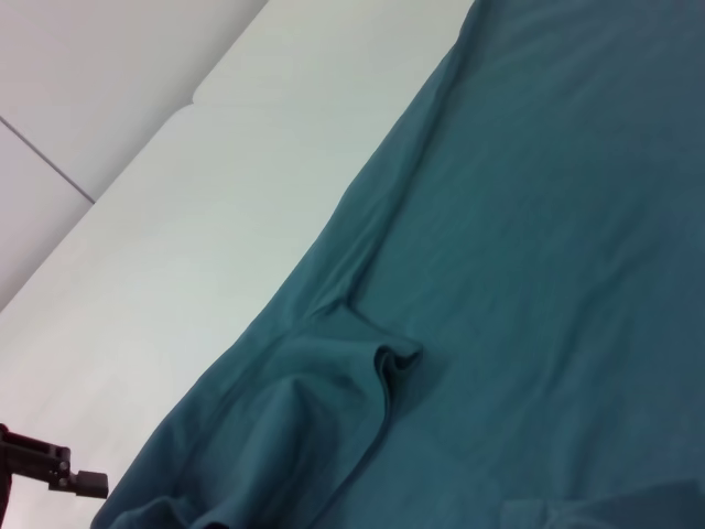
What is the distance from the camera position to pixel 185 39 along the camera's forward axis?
0.81m

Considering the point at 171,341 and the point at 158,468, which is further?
the point at 171,341

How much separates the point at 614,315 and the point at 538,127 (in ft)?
0.55

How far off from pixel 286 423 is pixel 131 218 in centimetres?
38.2

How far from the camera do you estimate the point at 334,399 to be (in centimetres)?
38.5

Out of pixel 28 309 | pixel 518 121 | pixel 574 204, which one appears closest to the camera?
pixel 574 204

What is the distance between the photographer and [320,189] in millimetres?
544

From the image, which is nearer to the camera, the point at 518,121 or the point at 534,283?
the point at 534,283

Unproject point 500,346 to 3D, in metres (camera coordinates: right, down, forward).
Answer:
(0.077, 0.043, 0.360)

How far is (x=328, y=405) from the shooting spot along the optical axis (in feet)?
1.26

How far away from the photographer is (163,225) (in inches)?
25.10

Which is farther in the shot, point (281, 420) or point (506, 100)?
point (506, 100)

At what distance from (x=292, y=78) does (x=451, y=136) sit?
0.845ft

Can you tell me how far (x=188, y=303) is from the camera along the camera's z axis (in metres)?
0.54

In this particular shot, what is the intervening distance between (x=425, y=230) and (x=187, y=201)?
0.954 feet

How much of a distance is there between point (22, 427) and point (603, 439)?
0.46 m

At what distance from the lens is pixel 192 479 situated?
402 mm

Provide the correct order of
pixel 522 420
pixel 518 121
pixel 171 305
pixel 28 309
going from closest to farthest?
pixel 522 420 → pixel 518 121 → pixel 171 305 → pixel 28 309

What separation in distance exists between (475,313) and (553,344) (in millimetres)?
51

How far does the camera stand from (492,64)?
0.52 m

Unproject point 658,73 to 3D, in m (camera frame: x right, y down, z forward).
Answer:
(0.191, -0.123, 0.429)

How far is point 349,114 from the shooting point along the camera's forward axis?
1.939 ft

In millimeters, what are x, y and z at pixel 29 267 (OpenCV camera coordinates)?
(-356, 1, 727)
